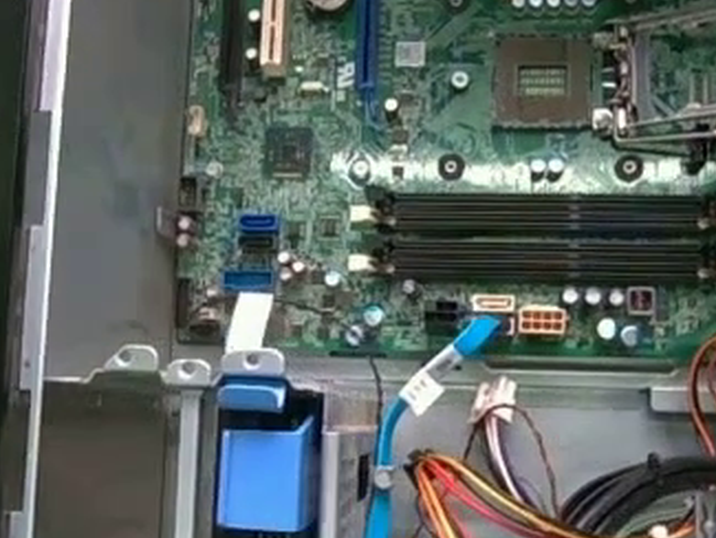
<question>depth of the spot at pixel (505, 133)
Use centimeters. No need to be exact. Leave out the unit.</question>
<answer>39</answer>
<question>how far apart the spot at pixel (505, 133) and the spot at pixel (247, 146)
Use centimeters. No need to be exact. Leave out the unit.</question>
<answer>12</answer>
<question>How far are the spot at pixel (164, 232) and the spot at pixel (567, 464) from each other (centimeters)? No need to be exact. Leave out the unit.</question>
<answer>20</answer>
